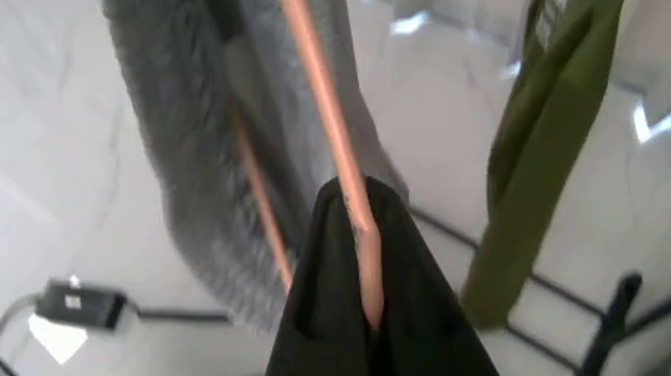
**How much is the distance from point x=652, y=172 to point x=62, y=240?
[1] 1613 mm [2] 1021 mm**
[1] 1613 mm

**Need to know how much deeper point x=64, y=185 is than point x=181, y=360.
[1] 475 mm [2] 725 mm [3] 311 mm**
[3] 311 mm

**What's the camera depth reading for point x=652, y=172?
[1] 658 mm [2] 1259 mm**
[2] 1259 mm

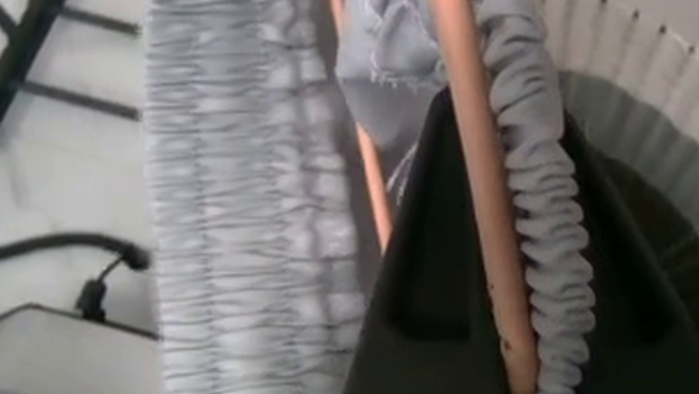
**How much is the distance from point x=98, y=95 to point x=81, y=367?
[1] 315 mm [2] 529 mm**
[2] 529 mm

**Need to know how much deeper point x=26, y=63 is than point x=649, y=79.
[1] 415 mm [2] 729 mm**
[1] 415 mm

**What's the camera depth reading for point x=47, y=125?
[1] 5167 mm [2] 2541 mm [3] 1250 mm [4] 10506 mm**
[3] 1250 mm

